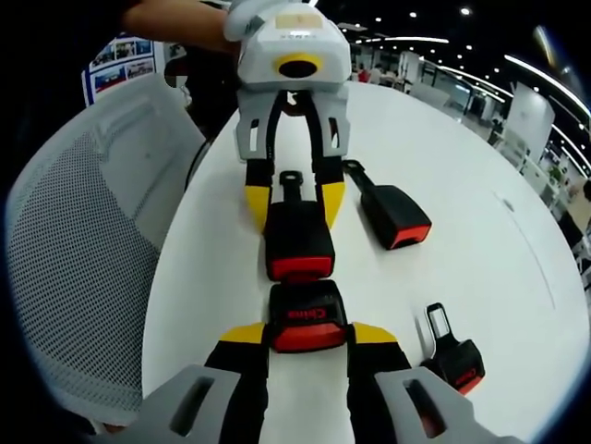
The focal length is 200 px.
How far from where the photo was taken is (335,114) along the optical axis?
15.1 cm

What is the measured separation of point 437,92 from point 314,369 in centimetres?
161.3

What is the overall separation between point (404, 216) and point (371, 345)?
0.128m

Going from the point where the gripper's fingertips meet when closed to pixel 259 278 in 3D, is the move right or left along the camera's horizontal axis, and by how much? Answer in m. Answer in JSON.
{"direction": "left", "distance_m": 0.039}

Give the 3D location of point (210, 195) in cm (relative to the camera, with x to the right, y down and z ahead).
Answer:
(-11.7, -4.5, 23.0)

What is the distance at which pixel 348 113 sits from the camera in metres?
0.476

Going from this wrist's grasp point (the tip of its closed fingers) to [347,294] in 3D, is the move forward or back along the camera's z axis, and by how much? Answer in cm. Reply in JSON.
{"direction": "forward", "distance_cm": 2.6}

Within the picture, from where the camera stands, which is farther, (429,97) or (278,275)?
(429,97)

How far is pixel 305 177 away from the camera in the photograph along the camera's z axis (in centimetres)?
25.4

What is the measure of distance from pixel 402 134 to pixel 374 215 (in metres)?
0.354

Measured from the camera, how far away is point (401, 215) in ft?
0.549

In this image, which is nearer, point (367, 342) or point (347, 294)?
point (367, 342)

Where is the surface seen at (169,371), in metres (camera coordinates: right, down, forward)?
(-0.105, 0.112, 0.099)

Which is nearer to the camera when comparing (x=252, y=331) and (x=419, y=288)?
(x=252, y=331)

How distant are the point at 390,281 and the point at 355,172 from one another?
15.8cm

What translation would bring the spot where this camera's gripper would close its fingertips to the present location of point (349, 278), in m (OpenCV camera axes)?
(0.037, -0.021, 0.035)

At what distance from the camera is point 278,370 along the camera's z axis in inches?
4.42

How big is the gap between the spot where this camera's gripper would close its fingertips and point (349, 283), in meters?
0.052

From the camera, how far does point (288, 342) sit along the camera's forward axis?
10.7 cm

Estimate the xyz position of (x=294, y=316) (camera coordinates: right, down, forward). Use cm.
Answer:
(-0.4, 5.3, 11.2)

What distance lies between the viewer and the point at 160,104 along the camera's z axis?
222mm

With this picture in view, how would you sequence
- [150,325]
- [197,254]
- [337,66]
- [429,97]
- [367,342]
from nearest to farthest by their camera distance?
[367,342], [337,66], [150,325], [197,254], [429,97]

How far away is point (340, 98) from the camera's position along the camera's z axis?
0.474 feet

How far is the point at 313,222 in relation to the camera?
0.162 metres

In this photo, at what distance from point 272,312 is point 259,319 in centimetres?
3.2

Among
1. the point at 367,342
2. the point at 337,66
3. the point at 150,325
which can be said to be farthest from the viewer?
the point at 150,325

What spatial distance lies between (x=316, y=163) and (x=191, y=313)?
0.169 m
